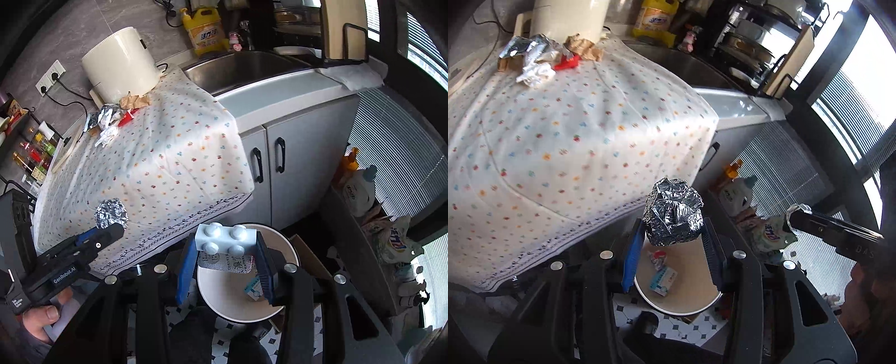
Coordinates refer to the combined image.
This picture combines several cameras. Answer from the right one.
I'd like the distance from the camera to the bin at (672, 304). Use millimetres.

384 millimetres

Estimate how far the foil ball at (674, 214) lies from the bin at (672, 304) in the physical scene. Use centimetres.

42.3 centimetres

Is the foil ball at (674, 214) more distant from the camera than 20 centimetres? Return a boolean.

false

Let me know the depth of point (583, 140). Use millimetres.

161 millimetres

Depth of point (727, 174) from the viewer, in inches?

33.6 inches

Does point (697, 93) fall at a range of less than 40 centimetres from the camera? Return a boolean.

true

